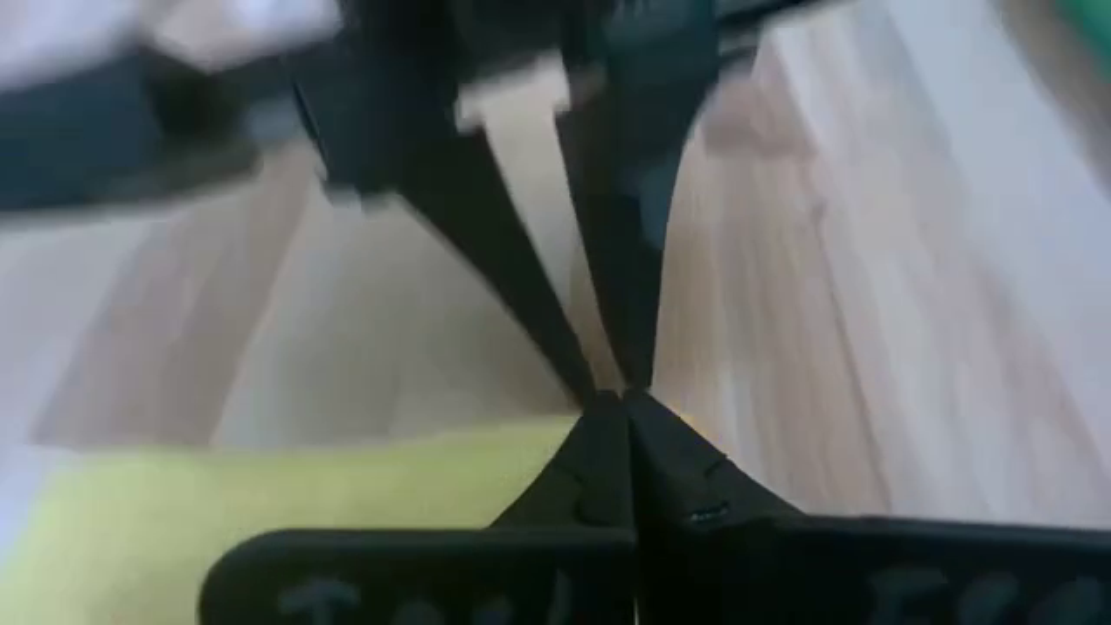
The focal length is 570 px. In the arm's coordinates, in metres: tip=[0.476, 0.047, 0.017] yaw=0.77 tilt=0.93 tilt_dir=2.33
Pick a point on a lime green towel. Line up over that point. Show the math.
Lime green towel: pixel (141, 514)
Spot straight below the gripper: (598, 463)
Offset right in the picture ≈ -0.106 m
Offset up in the picture ≈ -0.013 m
Picture right, in the arm's axes = (cos(yaw), sin(yaw)) = (cos(0.77), sin(0.77)) = (0.718, 0.696)
Picture up, in the arm's axes = (-sin(yaw), cos(yaw)) = (-0.696, 0.718)
Move = offset right · picture right + offset up · picture up = -0.106 · (0.718, 0.696) + (-0.013) · (-0.696, 0.718) = (-0.067, -0.083) m
New position = tip + move = (0.476, 0.047) + (-0.067, -0.083) = (0.409, -0.036) m
Distance to move = √((-0.067)² + (-0.083)²) = 0.107 m
Lined up already (within 0.02 m)? 0.107 ≥ 0.02, so no
